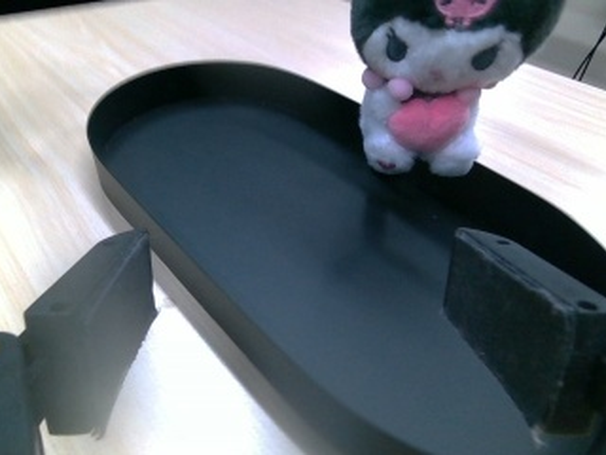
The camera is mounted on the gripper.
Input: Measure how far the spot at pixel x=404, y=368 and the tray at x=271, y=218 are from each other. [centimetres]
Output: 9.8 cm
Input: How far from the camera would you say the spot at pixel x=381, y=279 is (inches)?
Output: 7.8 in
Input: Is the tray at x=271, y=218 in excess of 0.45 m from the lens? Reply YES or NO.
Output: NO
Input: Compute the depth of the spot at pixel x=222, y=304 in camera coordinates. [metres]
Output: 0.154 m
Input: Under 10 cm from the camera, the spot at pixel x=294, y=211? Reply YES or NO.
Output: NO
